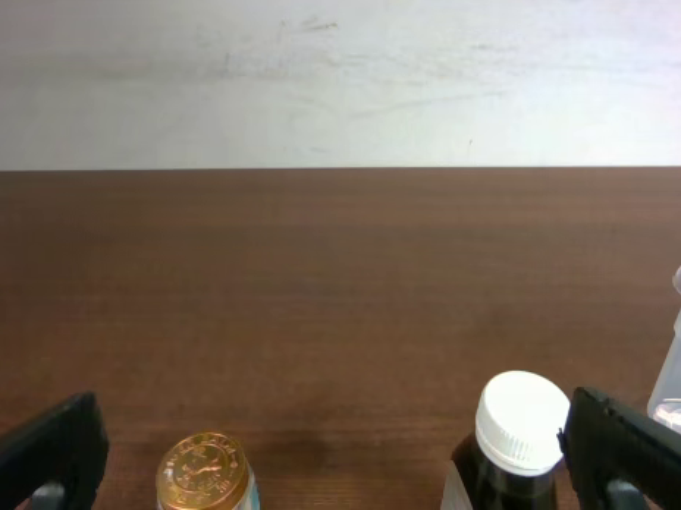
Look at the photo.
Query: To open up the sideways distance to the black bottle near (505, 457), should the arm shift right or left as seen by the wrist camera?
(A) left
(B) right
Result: A
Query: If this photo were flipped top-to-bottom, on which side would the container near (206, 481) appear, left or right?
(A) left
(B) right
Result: A
